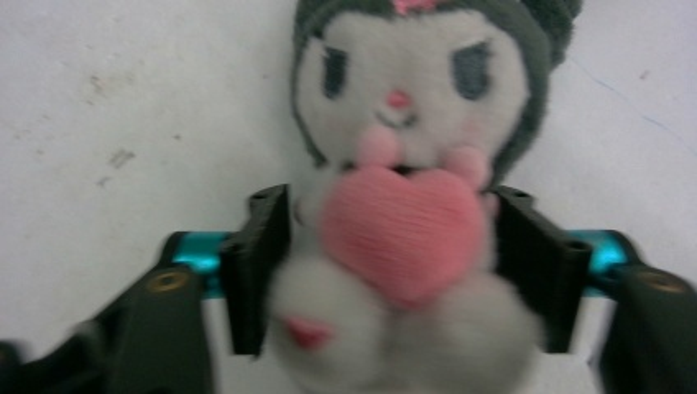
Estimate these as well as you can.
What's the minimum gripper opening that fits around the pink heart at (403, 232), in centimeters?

2.8 cm

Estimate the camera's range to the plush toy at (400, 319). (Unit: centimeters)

6.5 cm

